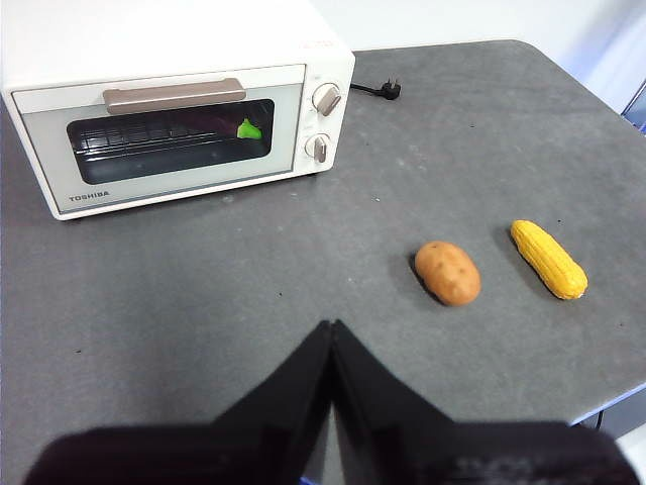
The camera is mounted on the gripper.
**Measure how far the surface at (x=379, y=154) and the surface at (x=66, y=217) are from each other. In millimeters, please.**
460

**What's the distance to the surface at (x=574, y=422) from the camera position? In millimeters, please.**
488

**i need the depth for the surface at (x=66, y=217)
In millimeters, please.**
536

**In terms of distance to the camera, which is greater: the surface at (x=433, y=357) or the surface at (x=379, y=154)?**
surface at (x=379, y=154)

